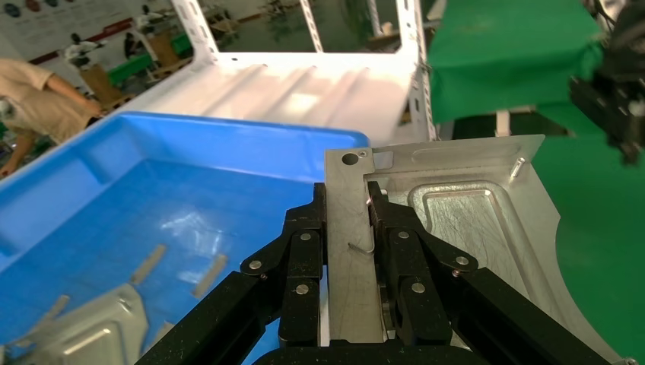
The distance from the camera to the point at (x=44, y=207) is 16.0 in.
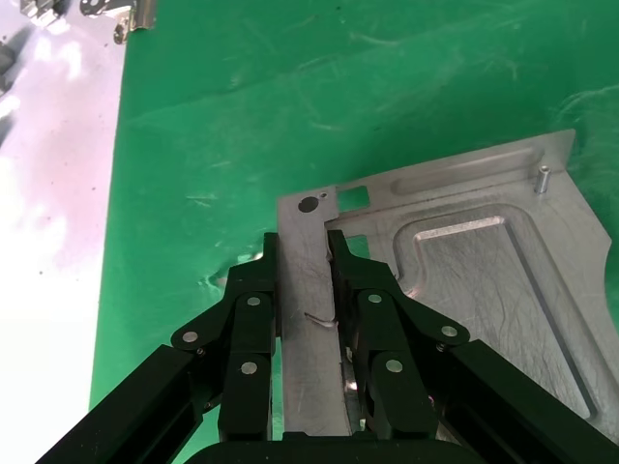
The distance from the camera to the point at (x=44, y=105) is 18.2 in.
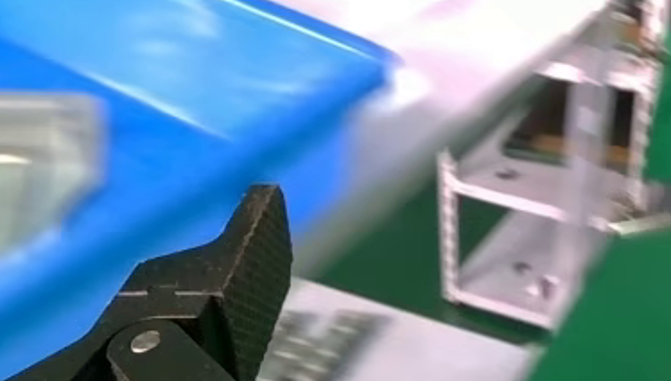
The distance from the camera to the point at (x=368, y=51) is 12.3 in.
